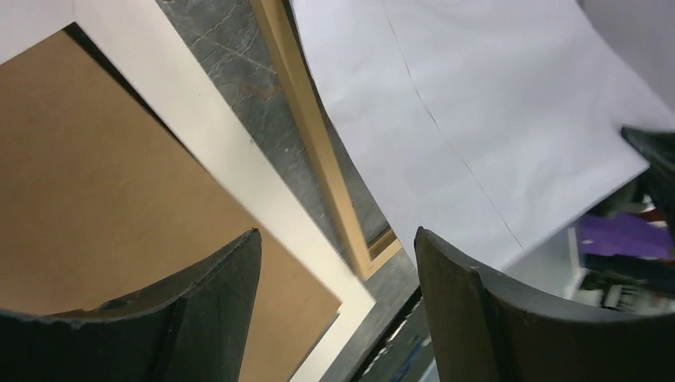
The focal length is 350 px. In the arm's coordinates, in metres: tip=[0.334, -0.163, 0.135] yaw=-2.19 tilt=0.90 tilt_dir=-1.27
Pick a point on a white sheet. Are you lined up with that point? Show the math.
White sheet: at (481, 95)
Where the gripper would land if lowered vertically: (237, 192)
Offset right in the image ≈ 0.190 m
Offset up in the image ≈ 0.069 m
Image right, in the arm's axes = (cos(yaw), sin(yaw)) = (cos(-2.19), sin(-2.19)) = (-0.580, -0.814)
Image up, in the arm's axes = (-sin(yaw), cos(yaw)) = (0.814, -0.580)
Move = offset right · image right + offset up · image up = 0.190 · (-0.580, -0.814) + 0.069 · (0.814, -0.580) = (-0.054, -0.195) m
New position = tip + move = (0.334, -0.163) + (-0.054, -0.195) = (0.280, -0.358) m
Length of the move = √((-0.054)² + (-0.195)²) = 0.202 m
Lined up (within 0.02 m)? 0.202 ≥ 0.02, so no
